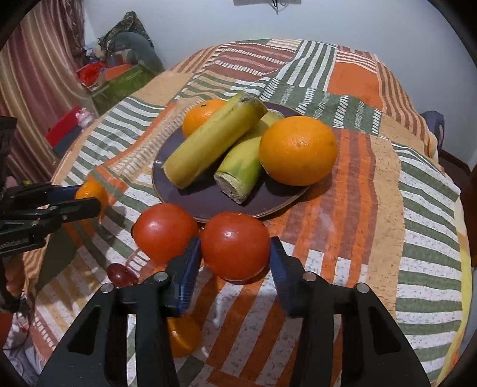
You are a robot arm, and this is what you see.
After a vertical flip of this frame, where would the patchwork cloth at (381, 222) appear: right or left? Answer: right
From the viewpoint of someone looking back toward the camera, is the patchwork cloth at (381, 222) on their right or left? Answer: left
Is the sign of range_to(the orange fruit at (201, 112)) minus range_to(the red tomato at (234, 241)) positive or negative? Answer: positive
